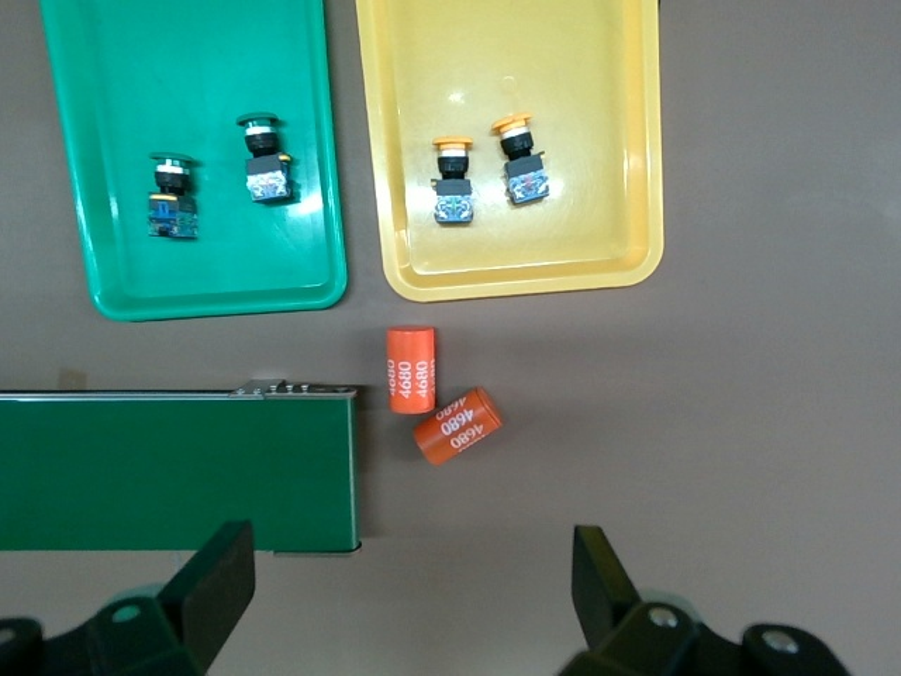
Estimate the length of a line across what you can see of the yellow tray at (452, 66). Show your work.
True span ≈ 26.7 cm
Edge pixels: (372, 151), (660, 142)
Span in pixels = sqrt((660 - 372)^2 + (151 - 142)^2) = 288 px
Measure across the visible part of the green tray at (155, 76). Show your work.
True span ≈ 25.3 cm
Edge pixels: (70, 164), (333, 141)
Span in pixels = sqrt((333 - 70)^2 + (164 - 141)^2) = 264 px
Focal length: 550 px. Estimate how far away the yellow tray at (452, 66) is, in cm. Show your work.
Distance = focal length * true span / span in pixels = 550 * 26.7 / 288 = 51.0 cm
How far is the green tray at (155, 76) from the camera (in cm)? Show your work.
Distance = focal length * true span / span in pixels = 550 * 25.3 / 264 = 52.7 cm
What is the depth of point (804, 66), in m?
0.508
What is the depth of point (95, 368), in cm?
56.1
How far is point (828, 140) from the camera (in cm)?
51.7
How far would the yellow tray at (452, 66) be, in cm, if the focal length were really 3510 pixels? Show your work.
Distance = focal length * true span / span in pixels = 3510 * 26.7 / 288 = 325.4 cm
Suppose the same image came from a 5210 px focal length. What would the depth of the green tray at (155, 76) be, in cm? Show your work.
Distance = focal length * true span / span in pixels = 5210 * 25.3 / 264 = 499.3 cm
